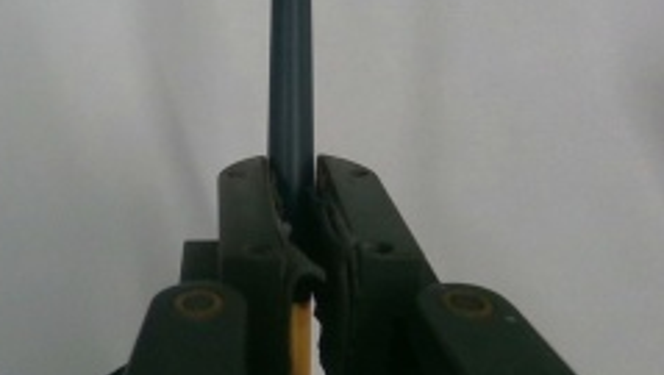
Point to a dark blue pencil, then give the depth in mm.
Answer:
[287, 18], 93 mm

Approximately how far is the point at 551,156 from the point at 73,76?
14.3cm

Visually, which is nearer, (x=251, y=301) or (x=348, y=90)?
(x=251, y=301)

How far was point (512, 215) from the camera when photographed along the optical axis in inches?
7.33

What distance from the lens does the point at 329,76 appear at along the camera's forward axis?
0.181 metres

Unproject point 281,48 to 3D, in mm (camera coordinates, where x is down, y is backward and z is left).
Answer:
(-21, -93, 8)

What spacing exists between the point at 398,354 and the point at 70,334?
4.52 inches

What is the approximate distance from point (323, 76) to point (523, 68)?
61 millimetres

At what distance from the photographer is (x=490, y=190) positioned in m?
0.186

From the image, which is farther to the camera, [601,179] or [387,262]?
[601,179]

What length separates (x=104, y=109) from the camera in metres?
0.168

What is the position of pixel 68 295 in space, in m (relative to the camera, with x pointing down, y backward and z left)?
(0.030, -0.160, 0.074)

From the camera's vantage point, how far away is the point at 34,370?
0.156 metres

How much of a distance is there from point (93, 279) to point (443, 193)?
0.104 metres

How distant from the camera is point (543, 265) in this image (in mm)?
186

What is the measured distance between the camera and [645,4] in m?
0.202

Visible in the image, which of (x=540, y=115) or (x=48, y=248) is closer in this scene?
(x=48, y=248)

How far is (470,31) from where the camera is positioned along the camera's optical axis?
191 millimetres
